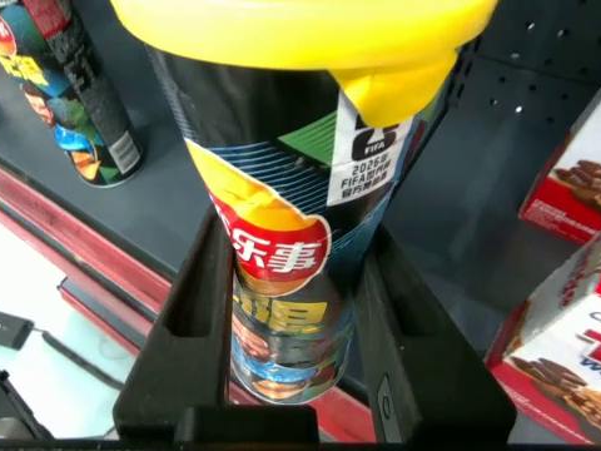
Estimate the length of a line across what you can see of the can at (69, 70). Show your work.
True size ≈ 6.0 cm
Opposite edges: (28, 100), (95, 52)
Size in the image = √((95 − 28)² + (100 − 52)²) = 82 px
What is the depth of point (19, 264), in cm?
139.4
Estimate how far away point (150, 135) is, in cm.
41.6
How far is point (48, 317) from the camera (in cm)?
127.0
